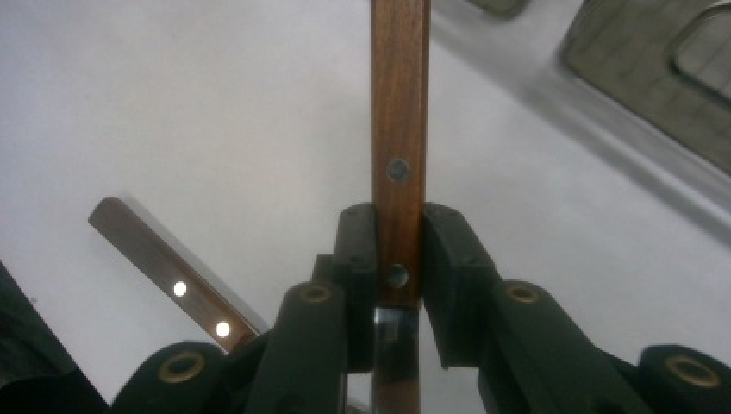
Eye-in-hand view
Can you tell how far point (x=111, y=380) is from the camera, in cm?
approximately 16.8 cm
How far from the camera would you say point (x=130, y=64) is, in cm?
approximately 20.0 cm
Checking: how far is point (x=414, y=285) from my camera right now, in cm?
approximately 8.6 cm
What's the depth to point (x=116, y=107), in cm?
approximately 19.6 cm
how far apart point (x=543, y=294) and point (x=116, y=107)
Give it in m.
approximately 0.218 m
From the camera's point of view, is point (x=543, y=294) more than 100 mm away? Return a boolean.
false
